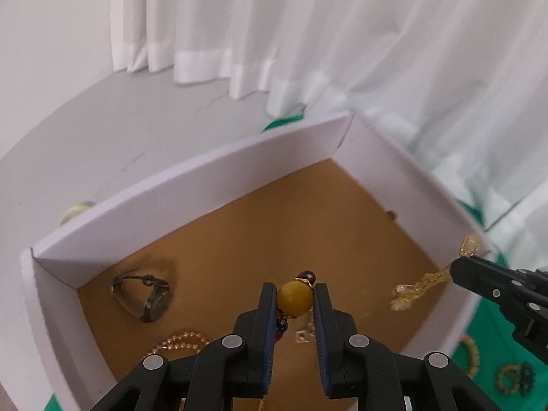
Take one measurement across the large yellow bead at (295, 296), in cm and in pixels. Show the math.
Real span ≈ 1.8 cm
Edges: (295, 279), (295, 316)
Span in pixels = 316 − 279 = 37 px
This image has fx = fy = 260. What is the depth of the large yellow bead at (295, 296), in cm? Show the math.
Depth = focal length × real span / span in pixels = 260 × 1.8 / 37 = 12.6 cm
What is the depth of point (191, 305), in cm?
26.2
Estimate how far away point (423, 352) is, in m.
0.226
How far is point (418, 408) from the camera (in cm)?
6.1
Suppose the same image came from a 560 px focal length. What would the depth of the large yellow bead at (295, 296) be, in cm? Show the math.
Depth = focal length × real span / span in pixels = 560 × 1.8 / 37 = 27.2 cm
